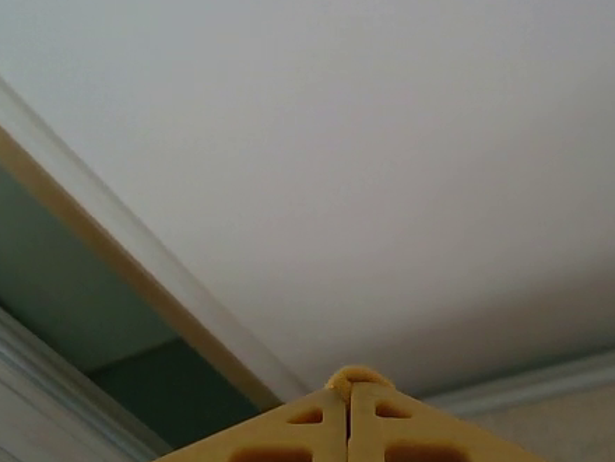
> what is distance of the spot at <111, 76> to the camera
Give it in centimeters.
66.0cm.
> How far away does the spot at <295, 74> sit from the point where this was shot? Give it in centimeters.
59.6cm.
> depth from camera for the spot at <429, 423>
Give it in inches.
3.0in.
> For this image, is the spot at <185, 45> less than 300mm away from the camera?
No.
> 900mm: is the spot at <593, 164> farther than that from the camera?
No.
